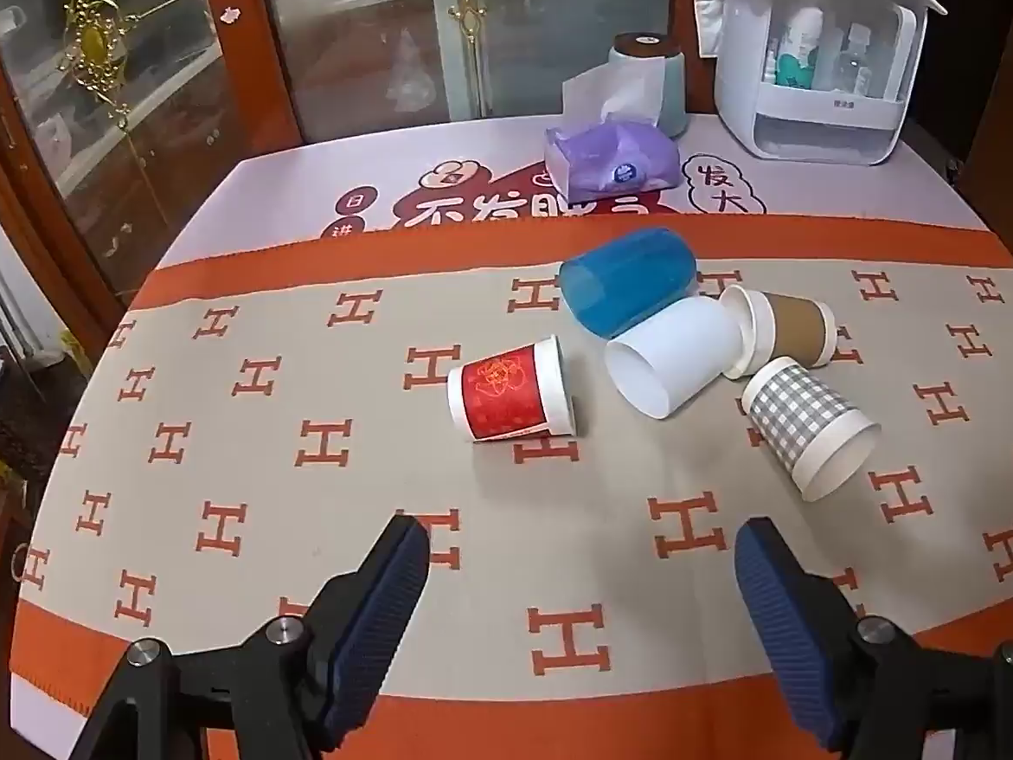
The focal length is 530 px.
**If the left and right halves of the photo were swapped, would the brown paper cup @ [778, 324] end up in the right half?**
no

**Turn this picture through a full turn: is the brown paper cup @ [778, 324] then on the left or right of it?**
right

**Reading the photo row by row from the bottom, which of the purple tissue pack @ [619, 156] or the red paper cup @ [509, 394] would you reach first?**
the red paper cup

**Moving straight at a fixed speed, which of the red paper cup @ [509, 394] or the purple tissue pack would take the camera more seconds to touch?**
the purple tissue pack

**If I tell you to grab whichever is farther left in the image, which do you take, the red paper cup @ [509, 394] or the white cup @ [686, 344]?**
the red paper cup

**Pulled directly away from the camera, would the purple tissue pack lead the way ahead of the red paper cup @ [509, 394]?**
yes

